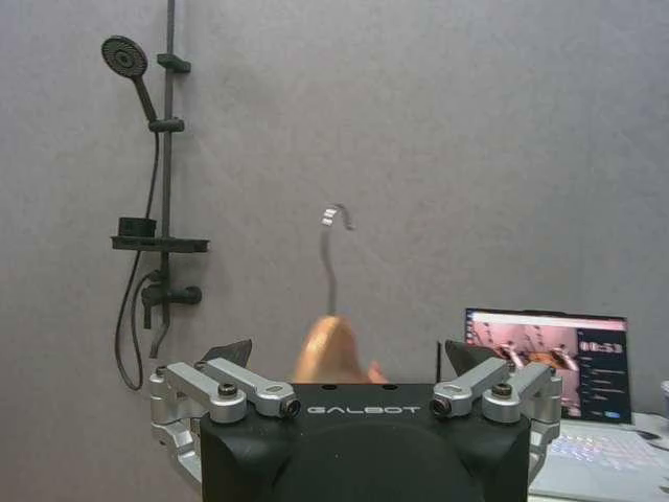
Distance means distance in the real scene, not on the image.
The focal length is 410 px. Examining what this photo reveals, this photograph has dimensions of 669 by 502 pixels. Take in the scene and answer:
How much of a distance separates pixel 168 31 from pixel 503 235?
117.5 centimetres

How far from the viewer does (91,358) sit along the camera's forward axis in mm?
1449

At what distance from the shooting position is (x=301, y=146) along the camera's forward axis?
123.6cm

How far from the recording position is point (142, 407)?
4.563 feet

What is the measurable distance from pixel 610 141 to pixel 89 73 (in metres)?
1.624

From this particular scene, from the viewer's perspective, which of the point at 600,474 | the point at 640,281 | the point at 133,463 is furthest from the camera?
the point at 133,463

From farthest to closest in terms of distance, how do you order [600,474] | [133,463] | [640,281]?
[133,463], [640,281], [600,474]

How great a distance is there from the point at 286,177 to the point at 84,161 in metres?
0.751

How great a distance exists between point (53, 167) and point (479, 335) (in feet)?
4.942

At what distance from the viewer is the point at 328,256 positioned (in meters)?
1.230

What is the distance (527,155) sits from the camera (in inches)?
42.96

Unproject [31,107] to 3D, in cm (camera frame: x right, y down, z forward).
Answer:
(-107.3, -52.9, 146.0)

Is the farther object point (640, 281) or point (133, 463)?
point (133, 463)

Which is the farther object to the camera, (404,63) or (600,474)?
(404,63)

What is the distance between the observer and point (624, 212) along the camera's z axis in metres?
1.044

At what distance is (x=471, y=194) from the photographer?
1129mm

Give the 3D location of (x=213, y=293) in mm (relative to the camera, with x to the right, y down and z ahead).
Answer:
(-378, 126, 1328)

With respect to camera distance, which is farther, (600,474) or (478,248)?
(478,248)

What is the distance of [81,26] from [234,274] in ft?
3.336

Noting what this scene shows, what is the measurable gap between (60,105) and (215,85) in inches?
23.88

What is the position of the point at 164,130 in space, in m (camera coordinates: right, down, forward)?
(-0.517, -0.387, 1.272)

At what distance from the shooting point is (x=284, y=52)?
48.62 inches

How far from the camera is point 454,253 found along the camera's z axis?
114.8 centimetres
